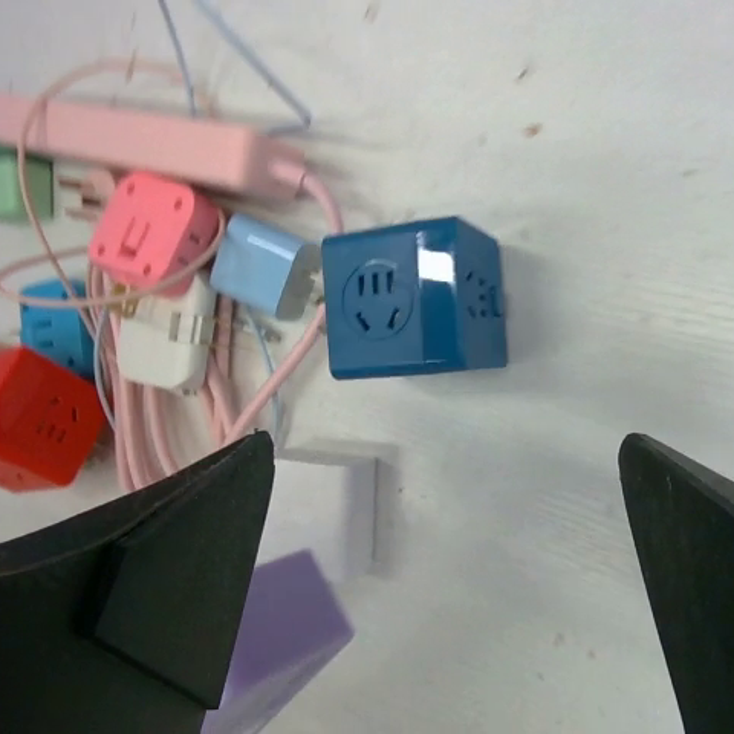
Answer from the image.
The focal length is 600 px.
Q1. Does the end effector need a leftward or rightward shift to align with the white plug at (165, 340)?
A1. For the white plug at (165, 340), it's left.

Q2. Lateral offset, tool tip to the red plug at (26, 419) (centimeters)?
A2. Probably 22 cm to the left.

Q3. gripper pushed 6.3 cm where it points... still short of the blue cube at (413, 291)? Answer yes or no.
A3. yes

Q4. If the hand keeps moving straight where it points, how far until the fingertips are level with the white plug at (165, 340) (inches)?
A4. 5 in forward.

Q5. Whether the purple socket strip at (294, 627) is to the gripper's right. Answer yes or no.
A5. no

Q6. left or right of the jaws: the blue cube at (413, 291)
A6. Left, as far as I can tell.

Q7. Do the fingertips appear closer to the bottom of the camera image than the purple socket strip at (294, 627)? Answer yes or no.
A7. No.

